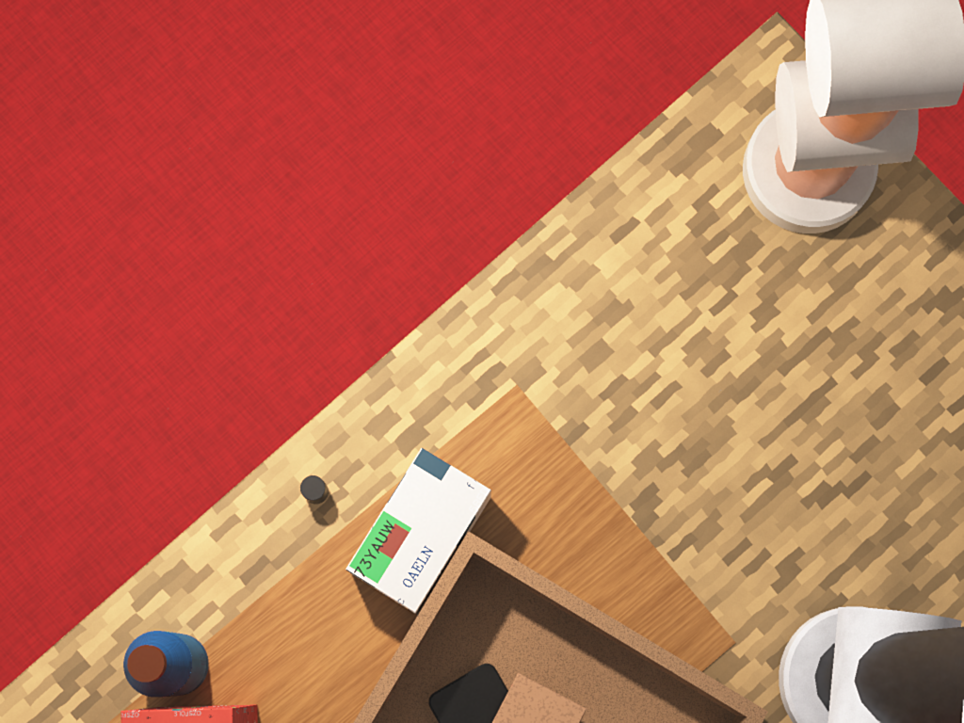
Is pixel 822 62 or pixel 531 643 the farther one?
pixel 531 643

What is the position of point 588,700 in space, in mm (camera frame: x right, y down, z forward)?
(96, 304, 1669)

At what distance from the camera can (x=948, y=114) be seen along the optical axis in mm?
2576

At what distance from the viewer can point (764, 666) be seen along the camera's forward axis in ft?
5.505

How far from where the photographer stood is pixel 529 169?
8.409 feet

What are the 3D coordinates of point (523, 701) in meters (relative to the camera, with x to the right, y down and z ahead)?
(0.036, 0.293, 1.605)

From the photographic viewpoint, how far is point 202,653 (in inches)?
65.04

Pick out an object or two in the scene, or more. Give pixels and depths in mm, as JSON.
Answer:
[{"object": "cylinder", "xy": [313, 490], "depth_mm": 1666}]

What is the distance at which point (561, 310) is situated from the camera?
1.732 meters

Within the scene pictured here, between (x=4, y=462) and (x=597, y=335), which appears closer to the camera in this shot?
(x=597, y=335)

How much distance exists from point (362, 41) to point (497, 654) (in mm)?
1174

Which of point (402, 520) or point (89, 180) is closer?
point (402, 520)

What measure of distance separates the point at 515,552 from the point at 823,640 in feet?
0.935

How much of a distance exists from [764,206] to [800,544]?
1.023 ft

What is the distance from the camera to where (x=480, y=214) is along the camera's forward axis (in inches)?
100.50

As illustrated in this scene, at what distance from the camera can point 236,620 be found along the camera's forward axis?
1.684 m

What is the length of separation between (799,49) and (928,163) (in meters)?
0.851

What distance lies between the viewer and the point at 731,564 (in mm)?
1693
